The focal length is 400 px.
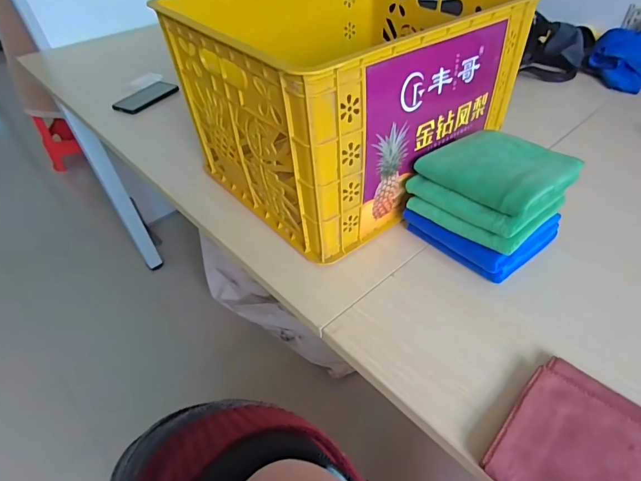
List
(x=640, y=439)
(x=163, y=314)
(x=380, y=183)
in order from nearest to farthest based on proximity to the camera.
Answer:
1. (x=640, y=439)
2. (x=380, y=183)
3. (x=163, y=314)

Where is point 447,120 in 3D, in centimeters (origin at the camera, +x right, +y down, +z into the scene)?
(19.4, -18.1, 60.5)

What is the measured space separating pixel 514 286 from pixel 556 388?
161 mm

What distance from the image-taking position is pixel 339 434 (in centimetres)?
111.6

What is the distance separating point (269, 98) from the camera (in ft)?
1.64

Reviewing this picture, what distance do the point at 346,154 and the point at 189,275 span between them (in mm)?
1630

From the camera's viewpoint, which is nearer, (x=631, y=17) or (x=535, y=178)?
(x=535, y=178)

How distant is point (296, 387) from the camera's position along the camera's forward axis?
125.6 cm

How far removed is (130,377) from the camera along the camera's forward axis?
2019mm

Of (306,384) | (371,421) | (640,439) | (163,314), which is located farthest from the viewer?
(163,314)

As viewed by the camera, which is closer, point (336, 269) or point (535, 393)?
point (535, 393)

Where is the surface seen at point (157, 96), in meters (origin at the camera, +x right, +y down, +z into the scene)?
(-0.410, -0.364, 1.082)

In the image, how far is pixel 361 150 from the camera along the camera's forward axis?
519 millimetres

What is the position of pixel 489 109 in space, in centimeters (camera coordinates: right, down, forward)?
(28.8, -22.2, 67.4)

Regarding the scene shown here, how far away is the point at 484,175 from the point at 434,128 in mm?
117

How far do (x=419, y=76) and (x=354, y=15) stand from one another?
0.47m

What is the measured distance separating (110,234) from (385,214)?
159.3 cm

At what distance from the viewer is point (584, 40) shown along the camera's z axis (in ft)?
3.79

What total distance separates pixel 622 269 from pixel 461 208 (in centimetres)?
25.9

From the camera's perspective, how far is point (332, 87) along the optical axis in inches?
17.42

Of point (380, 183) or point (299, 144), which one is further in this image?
point (380, 183)

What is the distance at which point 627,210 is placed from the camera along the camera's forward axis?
633 millimetres

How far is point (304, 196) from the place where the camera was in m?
0.54
